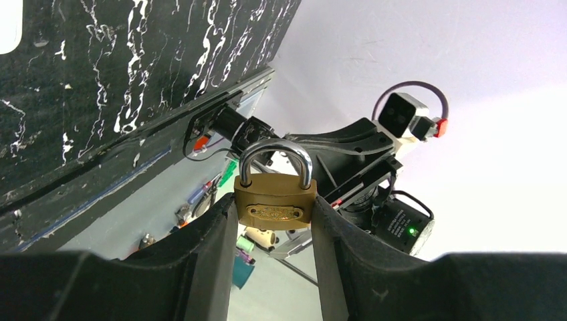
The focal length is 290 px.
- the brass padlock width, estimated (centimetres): 4
